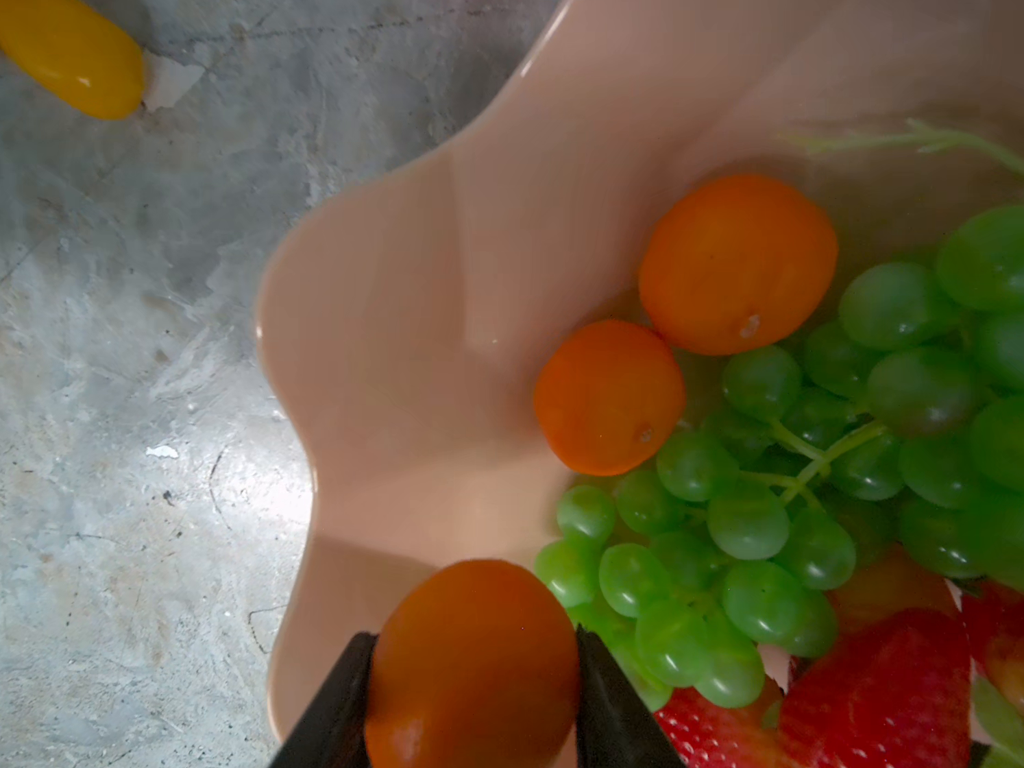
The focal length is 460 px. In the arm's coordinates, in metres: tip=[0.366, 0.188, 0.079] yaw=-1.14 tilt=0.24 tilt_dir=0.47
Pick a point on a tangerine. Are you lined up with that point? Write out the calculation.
Tangerine: at (472, 693)
Going straight down, the gripper lands at: (467, 658)
Error right in the picture ≈ 0.001 m
Error up in the picture ≈ 0.010 m, after correcting for the viewing angle (in raw pixels, the point is below the landing spot)
Picture right, in the arm's axes = (cos(yaw), sin(yaw)) = (cos(-1.14), sin(-1.14)) = (0.418, -0.909)
Picture up, in the arm's axes = (-sin(yaw), cos(yaw)) = (0.909, 0.418)
Move = error right × picture right + error up × picture up = 0.001 × (0.418, -0.909) + 0.010 × (0.909, 0.418) = (0.010, 0.003) m
Target = tip + move = (0.366, 0.188) + (0.010, 0.003) = (0.376, 0.191) m
Distance to move = √(0.010² + 0.003²) = 0.010 m
Lined up (within 0.02 m)? 0.010 < 0.02, so yes
